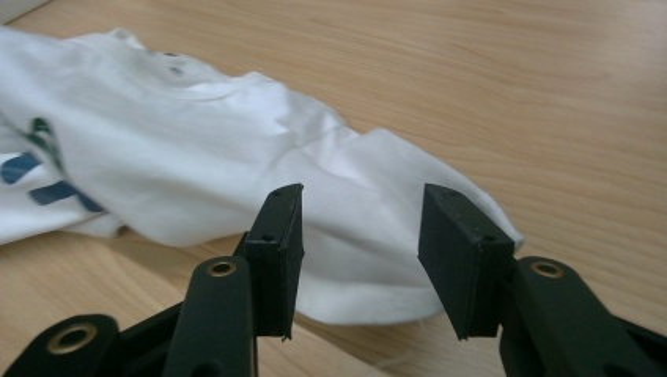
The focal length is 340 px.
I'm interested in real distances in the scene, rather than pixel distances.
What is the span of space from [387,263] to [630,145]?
0.15 meters

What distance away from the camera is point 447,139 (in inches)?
7.55

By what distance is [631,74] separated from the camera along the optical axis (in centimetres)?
21.2

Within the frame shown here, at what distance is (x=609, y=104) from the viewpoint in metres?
0.20

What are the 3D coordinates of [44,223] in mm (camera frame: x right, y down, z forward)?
(-138, 17, 163)

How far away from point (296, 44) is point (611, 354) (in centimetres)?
26.1

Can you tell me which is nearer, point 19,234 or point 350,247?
point 350,247

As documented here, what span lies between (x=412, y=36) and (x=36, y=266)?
269 millimetres

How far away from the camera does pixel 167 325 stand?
62 mm

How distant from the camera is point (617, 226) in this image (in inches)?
6.02

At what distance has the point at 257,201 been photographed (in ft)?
0.45

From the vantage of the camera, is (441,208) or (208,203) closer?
(441,208)

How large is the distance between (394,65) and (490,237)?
7.58 inches

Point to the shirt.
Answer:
(158,157)

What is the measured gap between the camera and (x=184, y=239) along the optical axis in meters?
0.16

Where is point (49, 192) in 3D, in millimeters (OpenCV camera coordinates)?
(-137, 2, 164)

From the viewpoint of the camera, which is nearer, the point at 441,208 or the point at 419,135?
the point at 441,208

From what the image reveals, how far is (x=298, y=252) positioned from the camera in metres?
0.09
